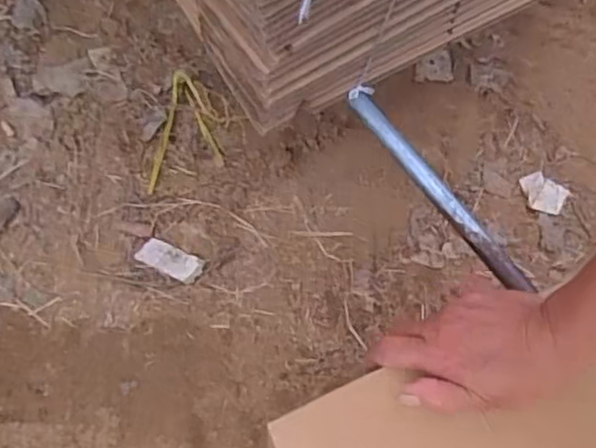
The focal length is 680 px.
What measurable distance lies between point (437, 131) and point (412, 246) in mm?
222

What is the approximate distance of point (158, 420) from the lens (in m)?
0.901

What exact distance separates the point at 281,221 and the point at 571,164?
48.4 centimetres

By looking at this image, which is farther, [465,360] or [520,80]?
[520,80]

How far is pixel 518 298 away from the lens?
48.2cm

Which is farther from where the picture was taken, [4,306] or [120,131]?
[120,131]

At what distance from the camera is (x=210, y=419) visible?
2.956 feet

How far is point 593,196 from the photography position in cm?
108.7

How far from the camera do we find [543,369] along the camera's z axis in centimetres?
45.2

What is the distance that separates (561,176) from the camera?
3.606ft

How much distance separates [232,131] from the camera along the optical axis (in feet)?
3.512

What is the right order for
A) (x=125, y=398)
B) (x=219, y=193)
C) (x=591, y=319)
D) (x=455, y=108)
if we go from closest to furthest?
(x=591, y=319) → (x=125, y=398) → (x=219, y=193) → (x=455, y=108)

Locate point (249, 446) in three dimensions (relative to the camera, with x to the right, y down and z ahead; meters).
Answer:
(-0.063, 0.290, 0.891)

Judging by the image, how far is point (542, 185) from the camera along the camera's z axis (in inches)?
42.74

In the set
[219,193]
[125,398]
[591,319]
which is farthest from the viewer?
[219,193]

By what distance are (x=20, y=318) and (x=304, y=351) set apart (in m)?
0.399

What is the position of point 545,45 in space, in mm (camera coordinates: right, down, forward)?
(439, -315, 1214)

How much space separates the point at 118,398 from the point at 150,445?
0.080 meters

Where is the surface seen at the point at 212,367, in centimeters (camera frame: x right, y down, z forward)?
(-11.6, 19.5, 93.0)

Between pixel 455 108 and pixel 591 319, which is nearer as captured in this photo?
pixel 591 319

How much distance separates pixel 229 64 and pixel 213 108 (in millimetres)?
354

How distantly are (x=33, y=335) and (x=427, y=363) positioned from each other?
661 mm

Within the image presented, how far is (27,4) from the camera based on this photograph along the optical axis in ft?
3.902
